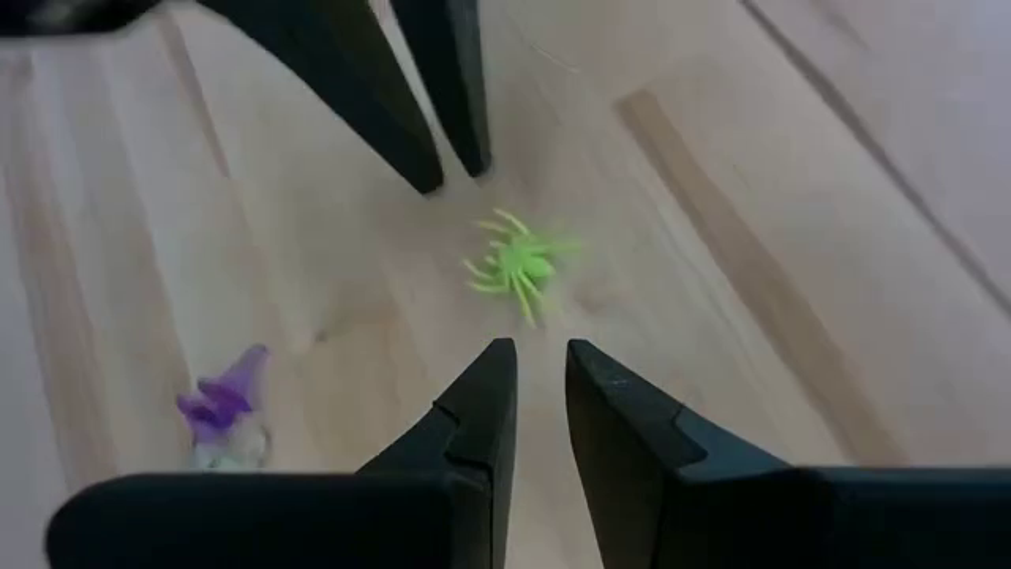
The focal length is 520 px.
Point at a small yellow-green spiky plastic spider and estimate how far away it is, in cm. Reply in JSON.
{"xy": [522, 267], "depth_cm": 15.0}
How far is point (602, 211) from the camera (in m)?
0.145
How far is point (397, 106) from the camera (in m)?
0.122
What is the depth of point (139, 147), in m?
0.222
